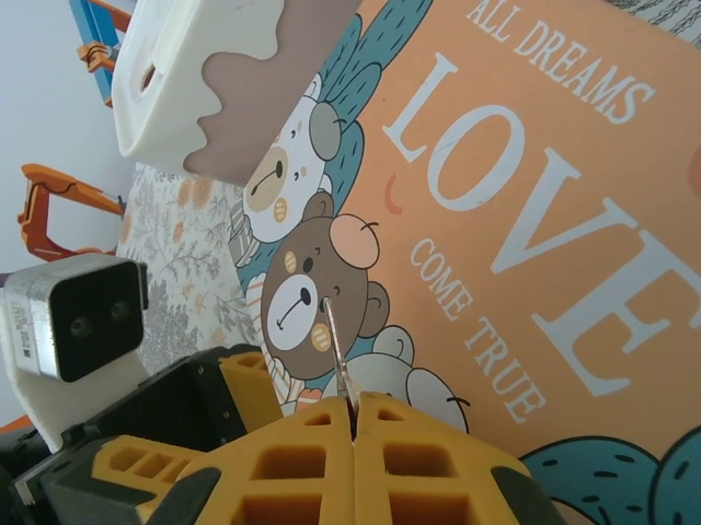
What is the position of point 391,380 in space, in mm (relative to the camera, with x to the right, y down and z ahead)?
(9, 28, 102)

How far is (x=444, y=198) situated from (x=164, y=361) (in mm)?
358

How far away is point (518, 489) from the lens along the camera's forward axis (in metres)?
0.059

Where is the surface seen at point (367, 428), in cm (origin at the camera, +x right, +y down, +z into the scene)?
(0.3, 2.9, 7.6)

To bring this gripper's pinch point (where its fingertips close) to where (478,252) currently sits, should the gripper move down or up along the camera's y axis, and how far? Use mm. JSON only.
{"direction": "up", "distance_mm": 36}

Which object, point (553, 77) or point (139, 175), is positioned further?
point (139, 175)

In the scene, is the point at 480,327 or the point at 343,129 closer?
the point at 480,327

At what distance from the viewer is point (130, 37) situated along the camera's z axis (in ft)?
0.976

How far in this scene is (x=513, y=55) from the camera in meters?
0.092

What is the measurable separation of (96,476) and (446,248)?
0.127 m

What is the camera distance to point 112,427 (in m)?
0.168

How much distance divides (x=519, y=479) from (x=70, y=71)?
69.7cm

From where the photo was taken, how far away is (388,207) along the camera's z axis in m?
0.112

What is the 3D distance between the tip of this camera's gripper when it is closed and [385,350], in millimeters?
18

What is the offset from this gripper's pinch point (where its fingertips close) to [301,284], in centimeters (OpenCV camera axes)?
(-1.6, -2.7, 4.3)

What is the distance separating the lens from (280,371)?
0.451 feet

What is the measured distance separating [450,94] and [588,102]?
3.2 cm

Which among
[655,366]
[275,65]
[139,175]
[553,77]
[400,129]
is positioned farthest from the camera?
[139,175]

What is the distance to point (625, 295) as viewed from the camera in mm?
69

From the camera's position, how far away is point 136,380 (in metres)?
0.191

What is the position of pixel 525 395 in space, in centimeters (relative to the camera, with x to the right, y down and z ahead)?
(3.2, 2.4, 7.8)

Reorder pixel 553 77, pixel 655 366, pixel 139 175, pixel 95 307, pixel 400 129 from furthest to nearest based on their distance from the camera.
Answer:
pixel 139 175 > pixel 95 307 > pixel 400 129 > pixel 553 77 > pixel 655 366

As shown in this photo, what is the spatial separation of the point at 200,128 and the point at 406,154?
0.581 feet

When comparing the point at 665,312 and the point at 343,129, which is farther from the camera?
the point at 343,129

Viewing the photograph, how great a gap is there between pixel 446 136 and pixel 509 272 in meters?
0.037

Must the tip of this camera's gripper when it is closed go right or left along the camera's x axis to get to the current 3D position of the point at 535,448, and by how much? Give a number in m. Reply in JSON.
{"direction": "right", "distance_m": 0.031}

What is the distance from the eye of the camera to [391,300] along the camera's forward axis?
0.106 metres
